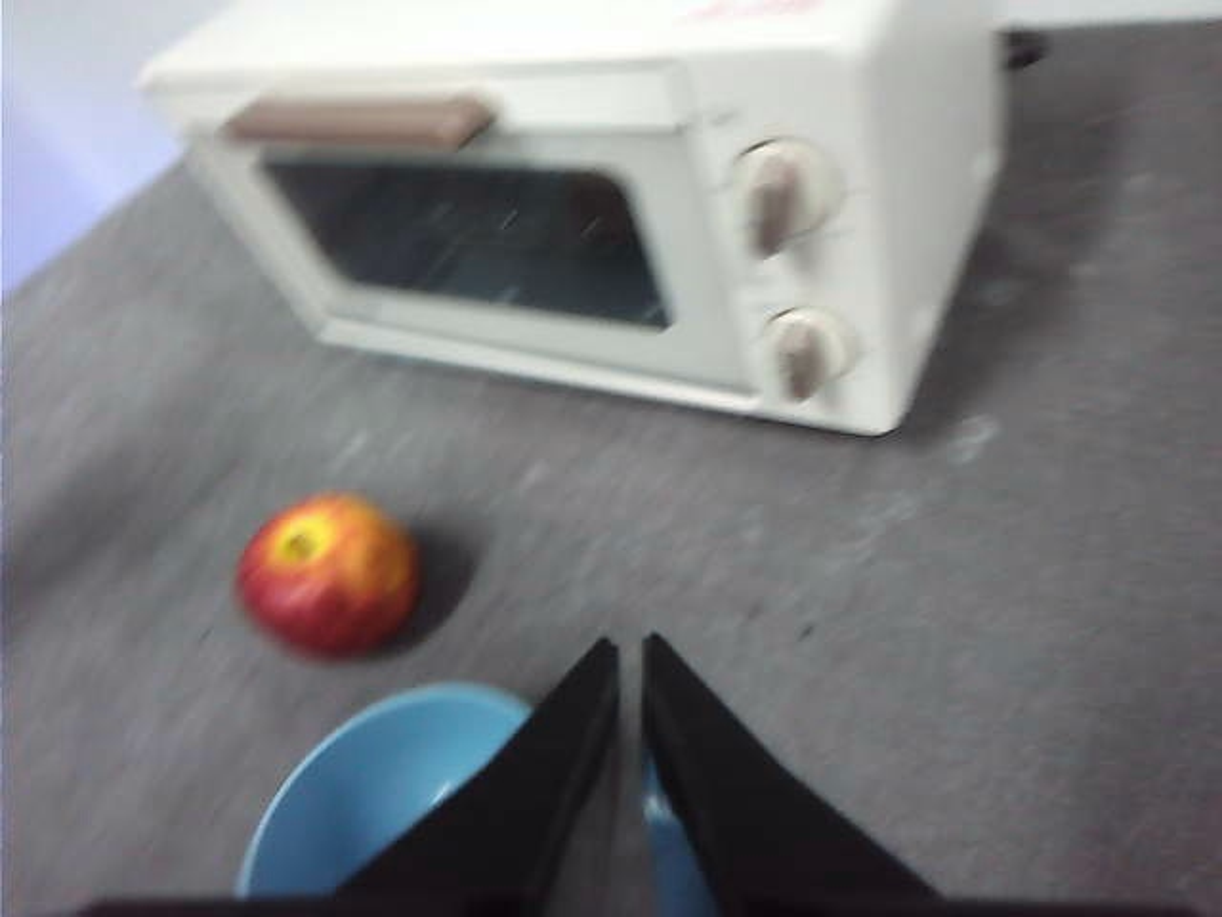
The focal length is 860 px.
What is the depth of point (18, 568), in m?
0.509
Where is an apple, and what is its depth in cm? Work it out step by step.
Position in the image: (329, 574)
Edges: (265, 524), (397, 629)
Apparent size = sqrt((397 - 265)^2 + (629 - 524)^2) = 169 px
Real size ≈ 7.6 cm
Distance from the camera = focal length * real size / apparent size = 860 * 7.6 / 169 = 38.7 cm
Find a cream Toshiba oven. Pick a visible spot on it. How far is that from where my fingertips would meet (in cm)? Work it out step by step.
Where the fingertips would meet: at (633, 662), depth ≈ 12.3 cm
Cream Toshiba oven: at (694, 201), depth ≈ 32.4 cm
Forward = object depth - fingertip depth = 32.4 - 12.3 = 20.1 cm
Right of the fingertips ≈ 2.4 cm
Down from the fingertips ≈ -12.5 cm
Total distance = sqrt(forward^2 + right^2 + down^2) = sqrt(20.1^2 + 2.4^2 + (-12.5)^2) = 23.8 cm
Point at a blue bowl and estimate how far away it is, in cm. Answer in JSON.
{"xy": [409, 749], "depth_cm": 33.0}
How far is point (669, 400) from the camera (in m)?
0.431
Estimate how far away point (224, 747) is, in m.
0.391
